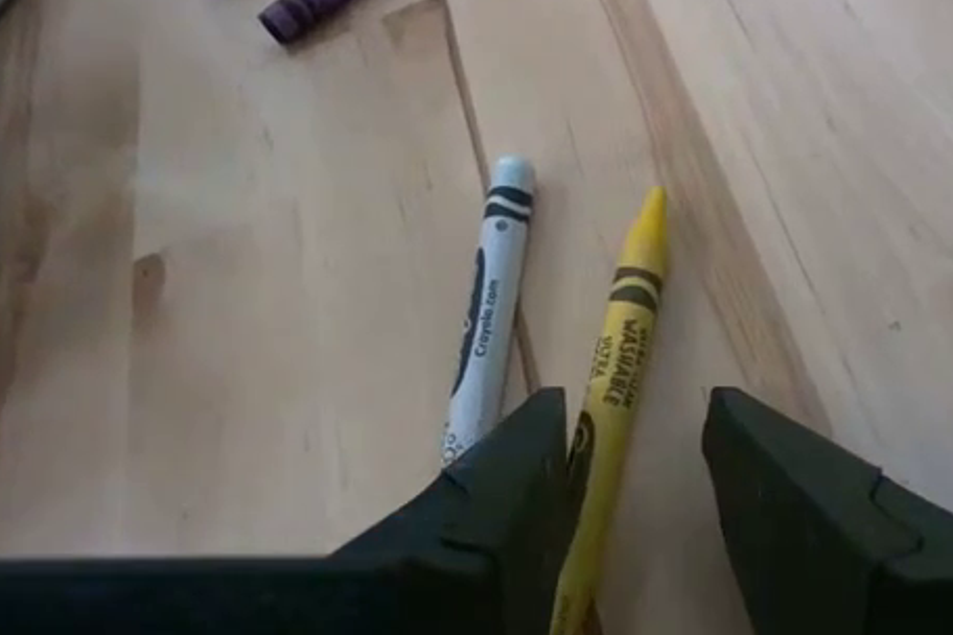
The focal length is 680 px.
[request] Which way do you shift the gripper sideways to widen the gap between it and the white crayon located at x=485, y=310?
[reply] right
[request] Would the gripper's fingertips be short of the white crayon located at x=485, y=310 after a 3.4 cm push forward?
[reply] no
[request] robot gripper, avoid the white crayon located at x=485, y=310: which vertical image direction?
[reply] down
